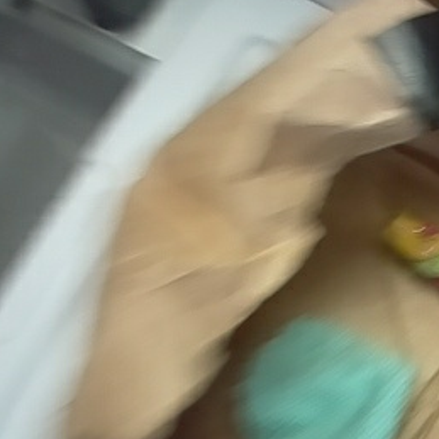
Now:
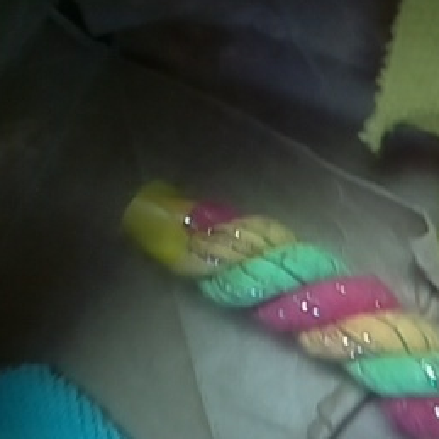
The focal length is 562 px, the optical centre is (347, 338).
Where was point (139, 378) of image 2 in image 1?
[361, 314]
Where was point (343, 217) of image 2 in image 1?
out of view
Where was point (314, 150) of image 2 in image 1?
out of view
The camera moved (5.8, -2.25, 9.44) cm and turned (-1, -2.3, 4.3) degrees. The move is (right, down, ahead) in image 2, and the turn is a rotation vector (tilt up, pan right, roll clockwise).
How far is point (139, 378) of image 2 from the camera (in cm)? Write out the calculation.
Match in image 1: (361, 314)
Lens distortion: small
Corrected for the turn = (361, 314) rotated by (1, 2.3, -4.3) degrees = (381, 302)
Shift in x = 381 − 139 = 242 px
Pixels from centre = 381 − 347 = 34 px
Depth = (focal length × move right − pixels from centre × move ahead) / shift = (562 × 5.8 − 34 × 9.44) / 242 = (3259.6 − 320.96) / 242 = 2938.64 / 242 = 12.1 cm
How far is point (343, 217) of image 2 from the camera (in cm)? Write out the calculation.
Match in image 1: out of view, so can't triangulate
Depth by eye ≈ 11.6 cm
